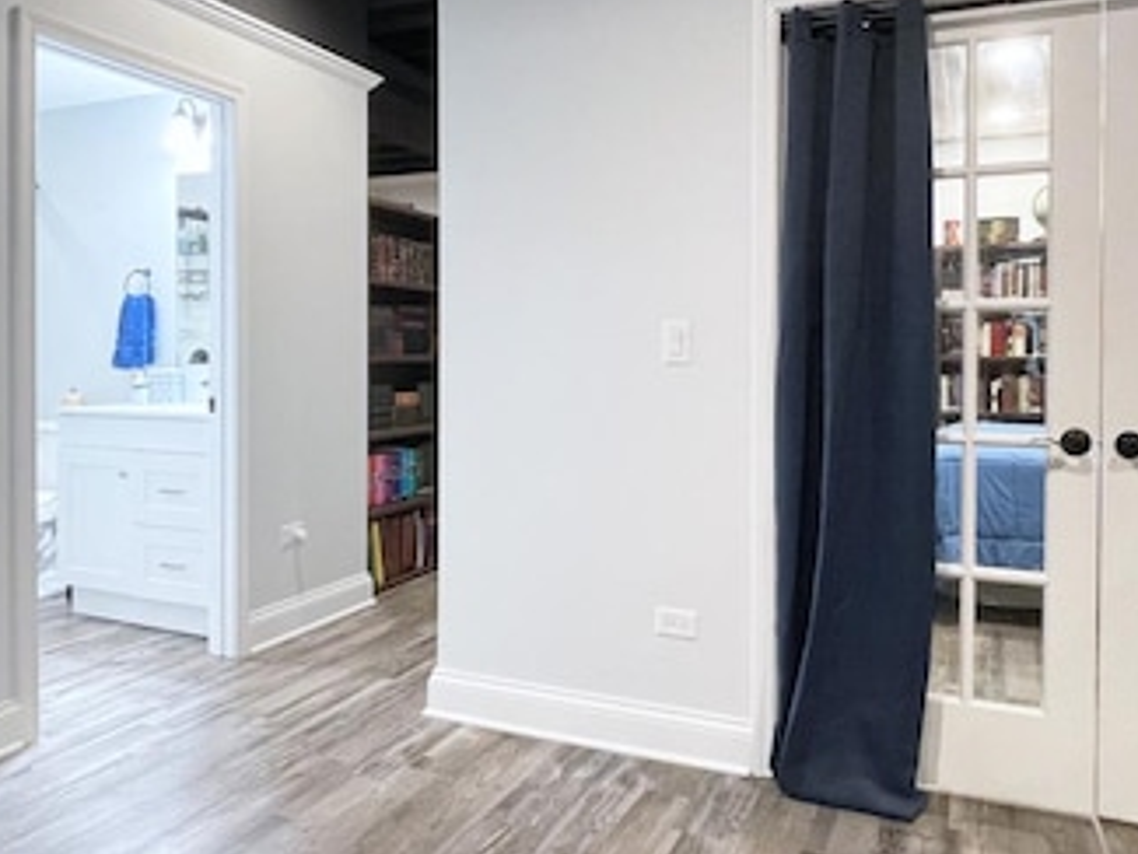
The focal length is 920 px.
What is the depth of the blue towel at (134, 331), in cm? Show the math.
Endpoints: (136, 291), (133, 371)
Real size ≈ 42.6 cm
Size in the image = sqrt((136 - 133)^2 + (371 - 291)^2) = 80 px
Depth = focal length * real size / size in the image = 920 * 42.6 / 80 = 489.9 cm
